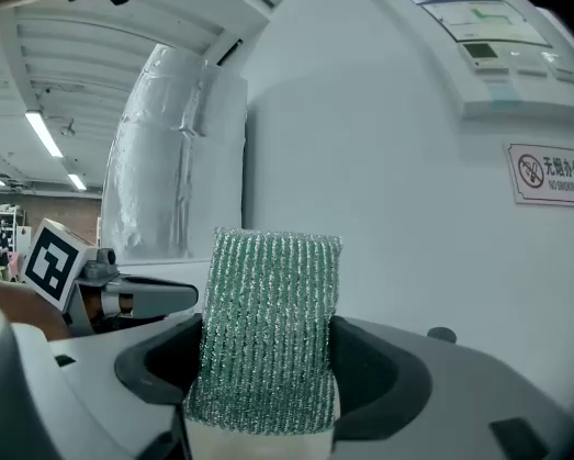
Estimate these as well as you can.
Which has more distance from the camera: pixel column 284, row 152 or pixel column 210, row 322?
=> pixel column 284, row 152
Which has more distance from the camera: pixel column 311, row 260 or pixel column 303, row 83?
=> pixel column 303, row 83
Which has more distance from the camera: pixel column 346, row 355 or pixel column 371, row 209?
=> pixel column 371, row 209
how far is pixel column 303, row 83 from pixel column 346, row 355 in real life
Roughly is fine.
=> 26 in
How far does the camera sit from pixel column 233, row 109? Roughly is fine.
=> 18 in
How far apart, point to point, are pixel column 210, row 322 and pixel column 284, row 152? Roughly is fine.
=> 20 in
